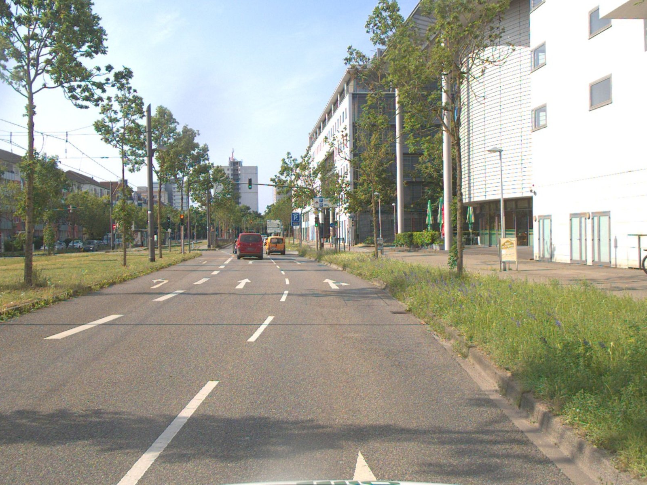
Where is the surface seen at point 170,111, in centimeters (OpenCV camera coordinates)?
(-1009, -820, 4269)

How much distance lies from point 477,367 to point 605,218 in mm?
22012

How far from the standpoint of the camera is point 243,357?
8068 millimetres

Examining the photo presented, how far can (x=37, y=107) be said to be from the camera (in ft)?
56.3

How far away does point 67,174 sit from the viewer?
54.8m

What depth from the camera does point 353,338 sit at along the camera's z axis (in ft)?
31.4

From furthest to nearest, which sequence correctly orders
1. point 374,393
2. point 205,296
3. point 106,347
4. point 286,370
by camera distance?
1. point 205,296
2. point 106,347
3. point 286,370
4. point 374,393

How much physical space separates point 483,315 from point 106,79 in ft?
44.2

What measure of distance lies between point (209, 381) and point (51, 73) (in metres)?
15.0

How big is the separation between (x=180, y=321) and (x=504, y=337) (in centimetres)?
614

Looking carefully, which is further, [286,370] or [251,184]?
[251,184]

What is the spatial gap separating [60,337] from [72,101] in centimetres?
1039

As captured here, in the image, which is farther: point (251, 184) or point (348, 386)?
point (251, 184)

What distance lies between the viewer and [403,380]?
6.78 metres

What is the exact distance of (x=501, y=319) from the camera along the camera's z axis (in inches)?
340

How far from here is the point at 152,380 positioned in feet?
22.1

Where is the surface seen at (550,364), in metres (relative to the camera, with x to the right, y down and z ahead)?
(2.13, 1.09, 6.17)

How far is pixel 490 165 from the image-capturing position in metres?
46.4

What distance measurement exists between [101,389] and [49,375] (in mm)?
1075

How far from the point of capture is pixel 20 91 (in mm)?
17032

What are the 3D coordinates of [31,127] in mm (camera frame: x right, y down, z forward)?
(-7786, -2927, 17280)

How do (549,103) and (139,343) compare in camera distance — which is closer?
(139,343)

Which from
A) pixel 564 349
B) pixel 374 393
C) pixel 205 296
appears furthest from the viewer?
pixel 205 296
